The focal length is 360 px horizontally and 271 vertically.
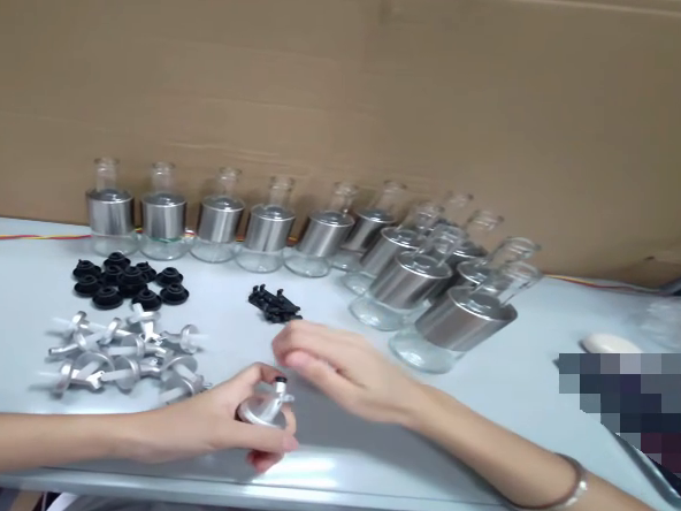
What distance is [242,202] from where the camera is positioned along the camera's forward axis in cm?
42.8

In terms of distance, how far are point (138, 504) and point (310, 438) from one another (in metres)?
0.23

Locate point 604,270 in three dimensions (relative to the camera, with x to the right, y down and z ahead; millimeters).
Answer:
(352, 35, 678)

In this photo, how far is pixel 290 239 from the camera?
1.585 ft

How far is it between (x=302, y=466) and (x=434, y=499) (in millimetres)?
94

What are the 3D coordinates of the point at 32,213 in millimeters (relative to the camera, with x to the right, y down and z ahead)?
(-455, -93, 445)

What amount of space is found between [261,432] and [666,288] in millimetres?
746

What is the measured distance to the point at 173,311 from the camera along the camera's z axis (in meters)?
0.35

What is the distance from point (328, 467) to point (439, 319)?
189 mm

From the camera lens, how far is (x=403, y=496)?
0.27 m

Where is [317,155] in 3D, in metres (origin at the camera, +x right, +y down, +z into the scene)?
(-0.031, -0.156, 0.464)

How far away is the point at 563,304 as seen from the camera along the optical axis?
0.59 m

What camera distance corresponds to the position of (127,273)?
1.093 feet

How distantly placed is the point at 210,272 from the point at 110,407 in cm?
24.0

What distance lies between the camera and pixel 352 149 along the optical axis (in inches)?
18.51

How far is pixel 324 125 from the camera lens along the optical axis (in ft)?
1.49

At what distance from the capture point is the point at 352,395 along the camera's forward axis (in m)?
0.24
